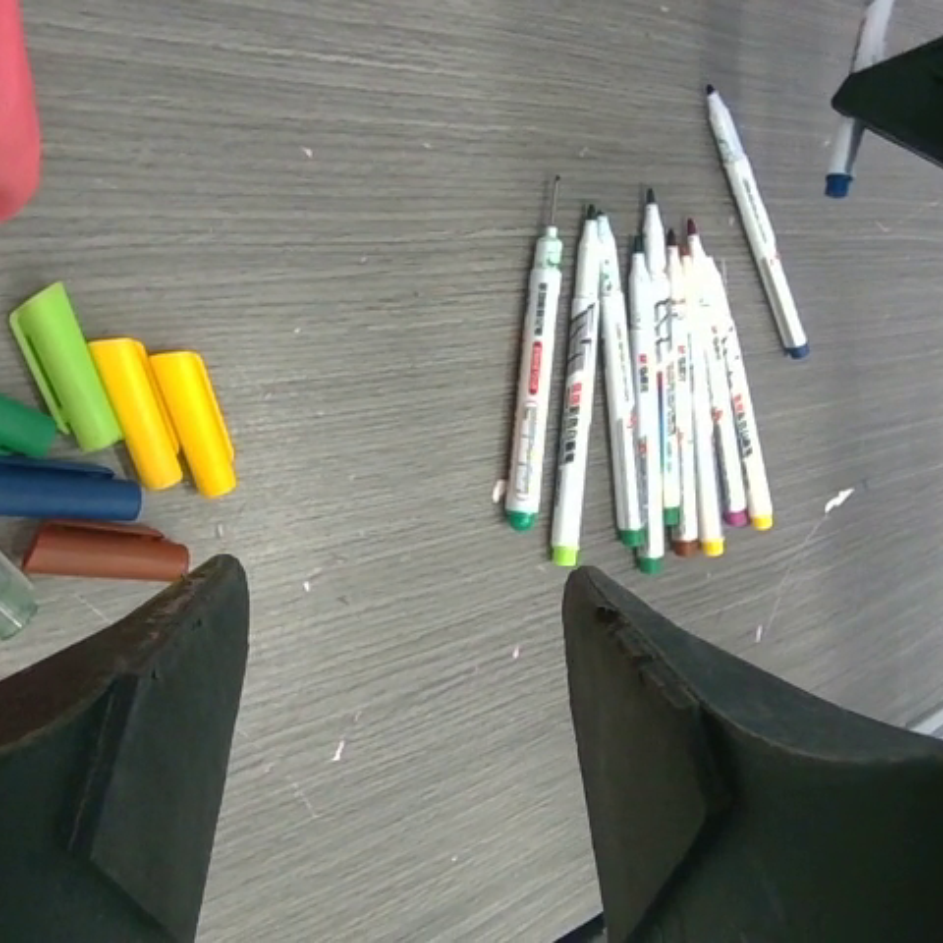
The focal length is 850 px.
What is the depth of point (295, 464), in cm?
25.8
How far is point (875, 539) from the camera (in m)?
0.466
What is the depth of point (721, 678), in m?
0.090
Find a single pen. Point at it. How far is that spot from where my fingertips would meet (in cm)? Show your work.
Where the fingertips would meet: at (402, 579), depth ≈ 14.9 cm
Single pen: at (759, 215), depth ≈ 36.7 cm
Ahead = object depth − fingertip depth = 36.7 − 14.9 = 21.8 cm
Right of the fingertips ≈ 15.1 cm
Down from the fingertips ≈ -13.2 cm
Distance = √(ahead² + right² + down²) = √(21.8² + 15.1² + (-13.2)²) = 29.6 cm
